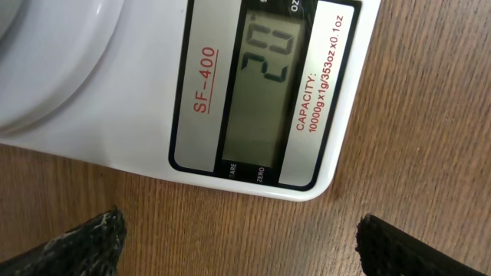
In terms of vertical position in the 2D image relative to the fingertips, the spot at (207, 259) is further down.
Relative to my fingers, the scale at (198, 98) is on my left.
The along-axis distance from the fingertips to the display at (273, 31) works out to 0.020 meters.
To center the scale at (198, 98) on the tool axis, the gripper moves 0.016 meters to the left and 0.046 meters up.
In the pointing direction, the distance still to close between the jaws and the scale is 0.014 meters.
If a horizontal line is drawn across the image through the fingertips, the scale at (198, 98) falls above it.
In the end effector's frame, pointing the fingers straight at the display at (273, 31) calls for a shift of 0.010 meters to the right and 0.068 meters up.
